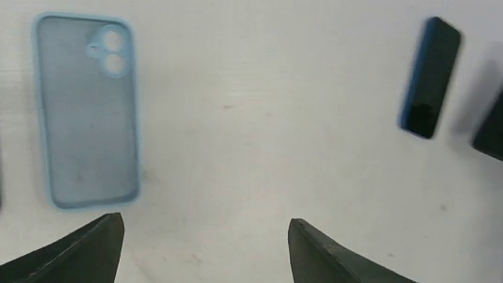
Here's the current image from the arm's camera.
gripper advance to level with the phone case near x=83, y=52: 17.8 cm
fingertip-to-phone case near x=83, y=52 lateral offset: 10.2 cm to the left
